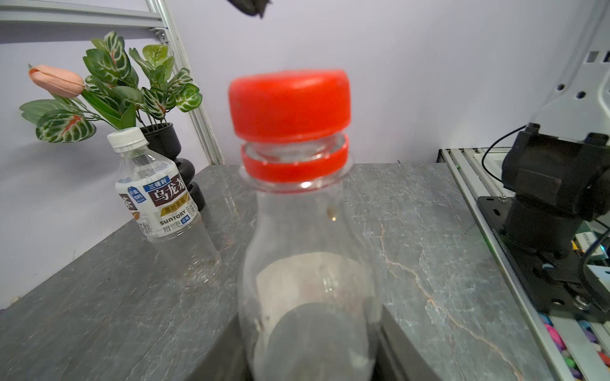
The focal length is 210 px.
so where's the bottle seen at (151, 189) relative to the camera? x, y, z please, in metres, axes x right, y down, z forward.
(-0.170, 0.002, 0.232)
